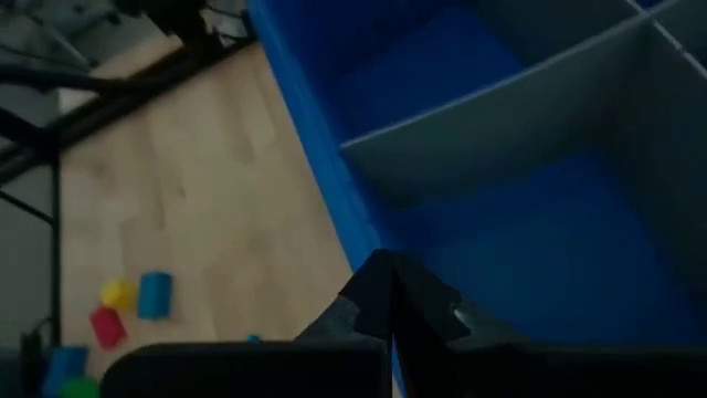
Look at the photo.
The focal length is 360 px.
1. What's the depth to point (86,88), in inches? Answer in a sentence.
In this image, the depth of point (86,88) is roughly 23.9 inches.
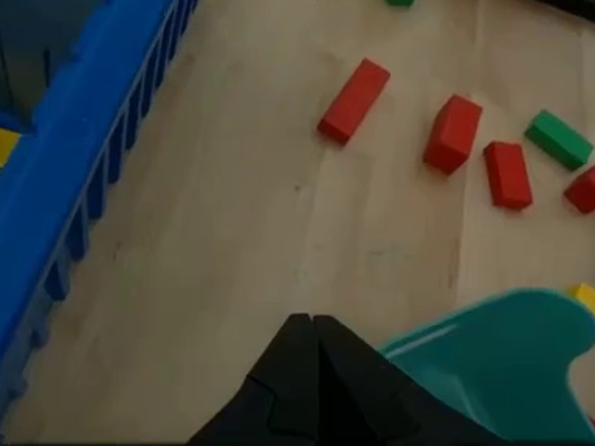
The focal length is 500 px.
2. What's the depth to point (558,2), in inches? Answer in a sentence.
In this image, the depth of point (558,2) is roughly 24.2 inches.
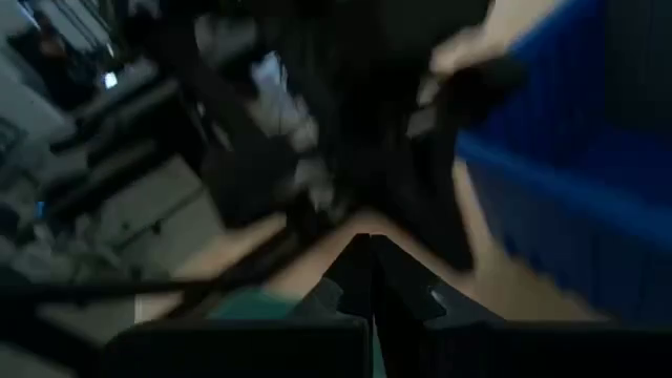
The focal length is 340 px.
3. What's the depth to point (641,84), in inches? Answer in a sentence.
In this image, the depth of point (641,84) is roughly 15.3 inches.
